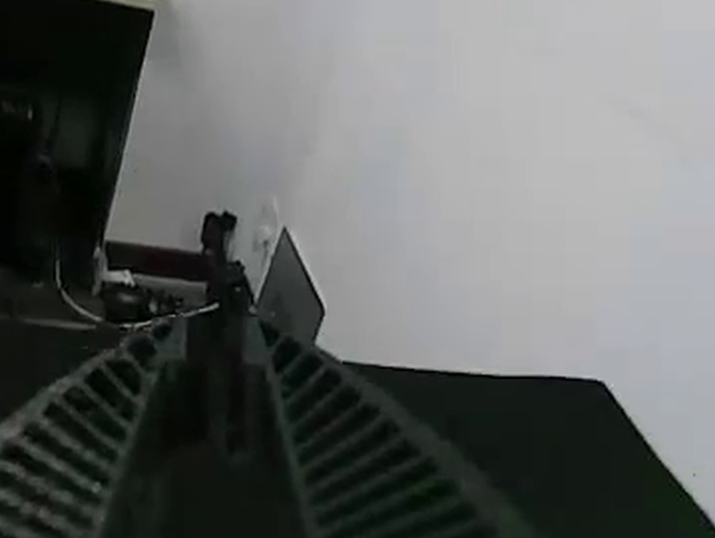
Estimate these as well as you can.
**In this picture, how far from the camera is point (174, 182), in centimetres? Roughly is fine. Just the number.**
195

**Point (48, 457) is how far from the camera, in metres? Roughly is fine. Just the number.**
0.10

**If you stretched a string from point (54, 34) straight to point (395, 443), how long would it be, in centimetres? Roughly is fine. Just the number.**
175

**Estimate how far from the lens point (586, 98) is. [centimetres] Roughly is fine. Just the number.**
84

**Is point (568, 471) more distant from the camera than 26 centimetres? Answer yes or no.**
yes

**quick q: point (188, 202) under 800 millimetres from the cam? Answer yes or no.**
no

